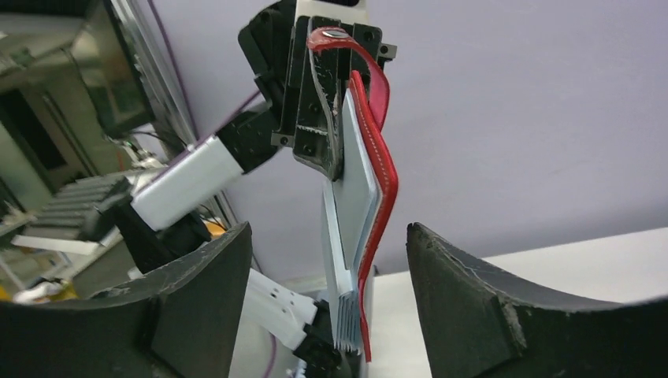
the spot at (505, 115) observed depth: 630 mm
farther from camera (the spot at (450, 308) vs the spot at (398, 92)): the spot at (398, 92)
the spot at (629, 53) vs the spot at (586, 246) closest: the spot at (629, 53)
